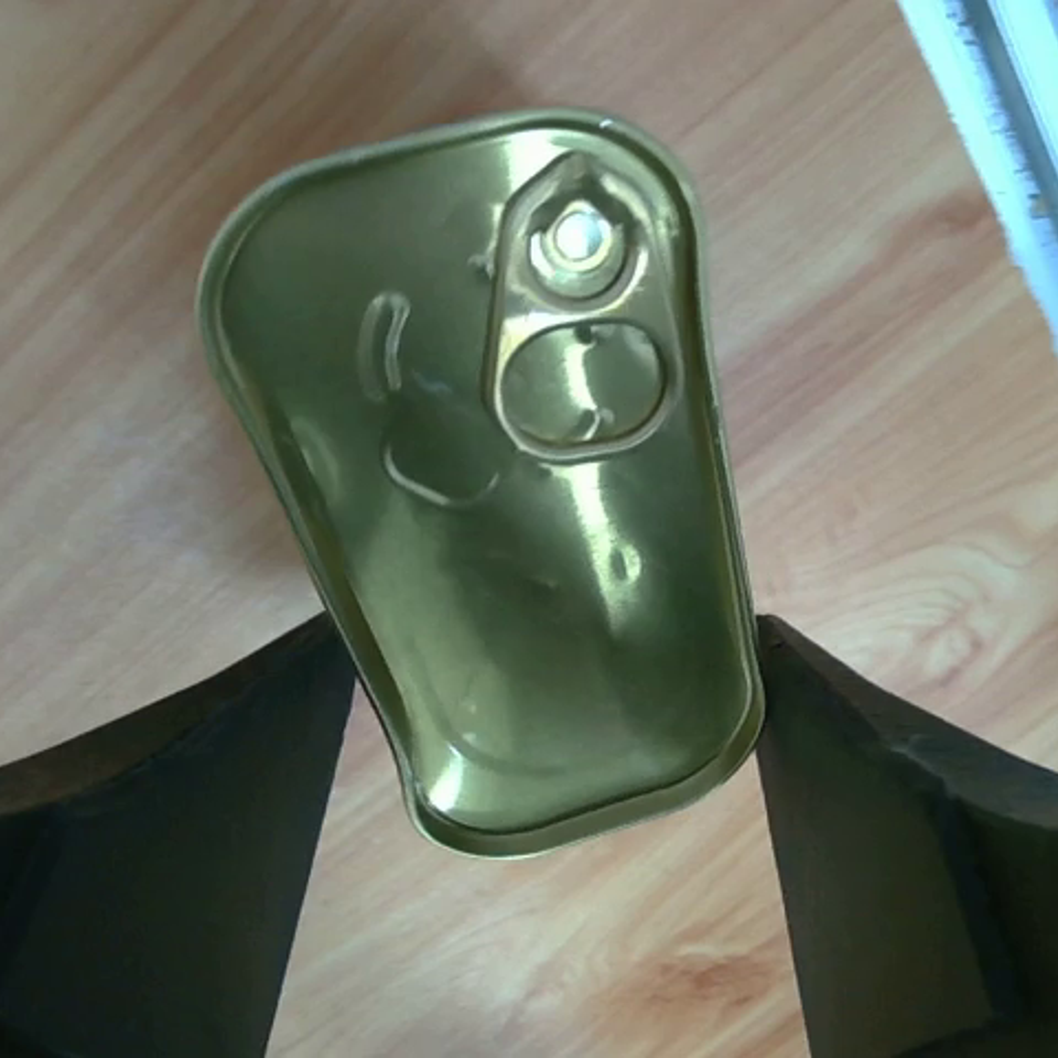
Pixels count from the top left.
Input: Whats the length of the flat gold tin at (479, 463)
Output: 0.09 metres
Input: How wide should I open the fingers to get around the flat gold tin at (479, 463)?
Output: 0.05 metres
